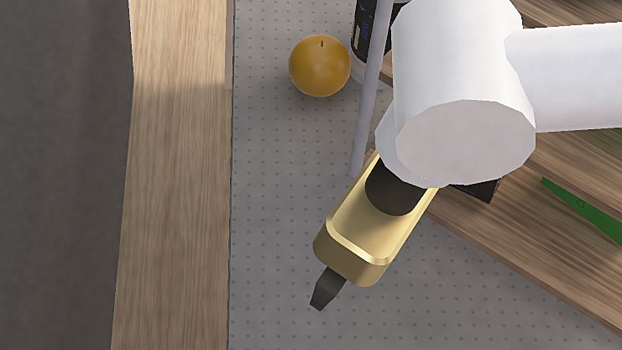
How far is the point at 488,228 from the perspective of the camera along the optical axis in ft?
4.19

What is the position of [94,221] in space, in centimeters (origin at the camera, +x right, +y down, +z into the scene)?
(-32.1, 6.8, 171.4)

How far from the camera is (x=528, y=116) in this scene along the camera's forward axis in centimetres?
68.7

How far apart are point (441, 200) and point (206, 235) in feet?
3.13

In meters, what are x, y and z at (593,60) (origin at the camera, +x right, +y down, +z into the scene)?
(0.170, -0.069, 0.692)

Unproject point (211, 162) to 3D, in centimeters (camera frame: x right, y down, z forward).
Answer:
(-19.7, -2.5, 228.1)

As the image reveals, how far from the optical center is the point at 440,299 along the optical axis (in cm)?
123.4

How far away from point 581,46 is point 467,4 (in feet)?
0.24

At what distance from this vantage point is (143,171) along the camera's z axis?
225.5 cm

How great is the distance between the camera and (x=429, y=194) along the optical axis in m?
0.84

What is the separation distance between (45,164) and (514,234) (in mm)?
515

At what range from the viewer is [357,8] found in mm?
1330

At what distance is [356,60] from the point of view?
1379mm

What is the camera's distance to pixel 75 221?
1.50 meters

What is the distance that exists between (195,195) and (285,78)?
87.0 cm

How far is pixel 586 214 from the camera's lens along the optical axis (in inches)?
50.77
